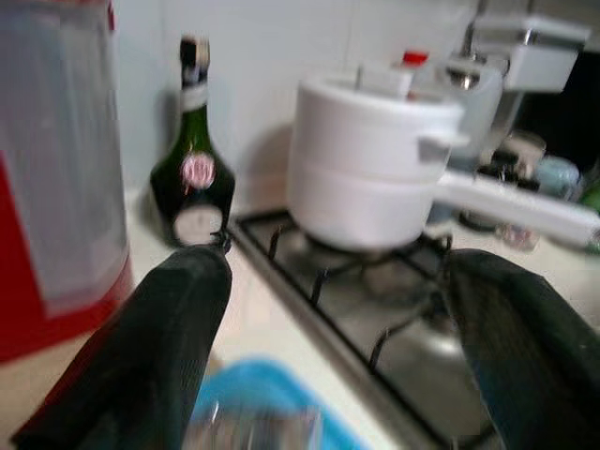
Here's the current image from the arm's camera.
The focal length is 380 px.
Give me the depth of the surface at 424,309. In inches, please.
16.2 inches
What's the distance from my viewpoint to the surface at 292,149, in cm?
45.4 centimetres
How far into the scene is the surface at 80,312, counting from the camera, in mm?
309 millimetres
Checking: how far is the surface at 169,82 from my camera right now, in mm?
461 millimetres
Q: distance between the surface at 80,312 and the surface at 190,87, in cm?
24.1 centimetres
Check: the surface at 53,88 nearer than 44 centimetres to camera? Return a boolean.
true
